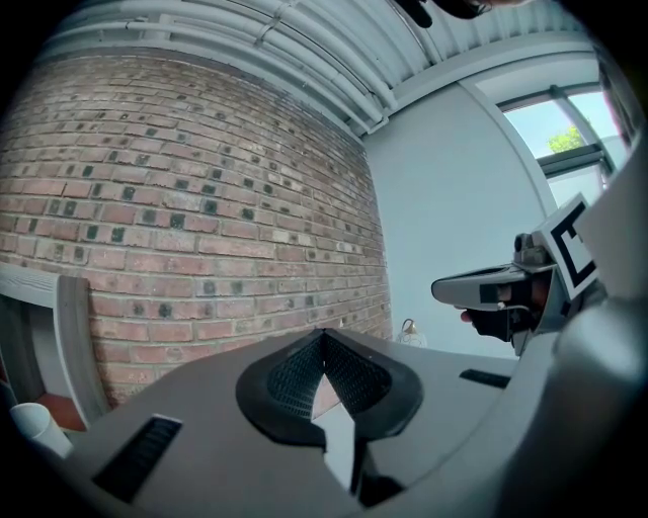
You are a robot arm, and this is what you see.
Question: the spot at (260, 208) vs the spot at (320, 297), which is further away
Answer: The spot at (320, 297)

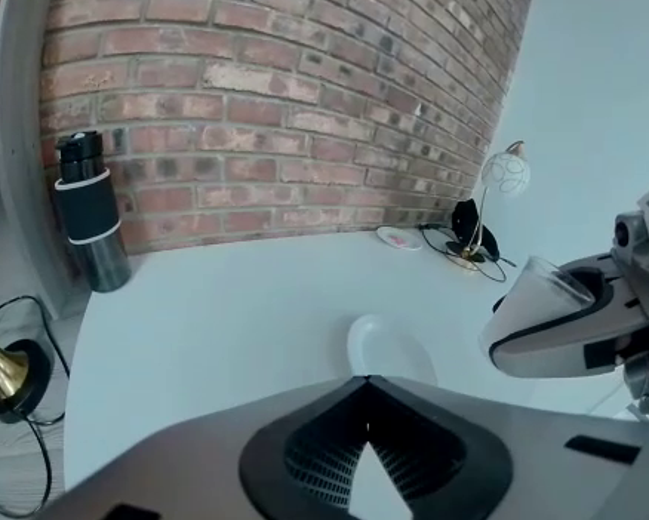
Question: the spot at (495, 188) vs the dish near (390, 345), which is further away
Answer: The spot at (495, 188)

